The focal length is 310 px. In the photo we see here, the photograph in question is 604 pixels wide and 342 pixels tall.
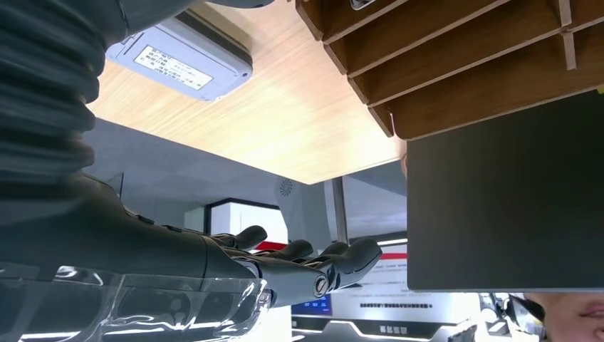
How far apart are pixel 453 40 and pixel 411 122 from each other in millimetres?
53

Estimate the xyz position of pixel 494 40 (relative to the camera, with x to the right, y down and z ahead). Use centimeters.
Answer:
(9.8, -6.8, 15.4)

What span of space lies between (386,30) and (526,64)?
0.260ft

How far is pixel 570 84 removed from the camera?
6.01 inches

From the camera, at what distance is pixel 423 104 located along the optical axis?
19.7cm

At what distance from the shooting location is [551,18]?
5.53 inches

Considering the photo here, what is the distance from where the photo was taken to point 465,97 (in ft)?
0.597

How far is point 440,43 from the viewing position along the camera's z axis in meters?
0.171

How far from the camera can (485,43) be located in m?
0.156

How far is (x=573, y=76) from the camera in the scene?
153 mm

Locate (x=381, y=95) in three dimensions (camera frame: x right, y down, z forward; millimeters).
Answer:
(49, -49, 187)

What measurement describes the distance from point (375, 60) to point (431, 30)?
0.031 m

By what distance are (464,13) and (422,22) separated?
0.020m

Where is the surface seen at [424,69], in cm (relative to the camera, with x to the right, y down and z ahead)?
(7.0, -6.0, 17.4)

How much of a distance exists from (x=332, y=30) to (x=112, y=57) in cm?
20.8

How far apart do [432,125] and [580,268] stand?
0.368 ft

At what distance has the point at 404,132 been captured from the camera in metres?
0.200

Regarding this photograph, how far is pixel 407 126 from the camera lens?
7.87 inches
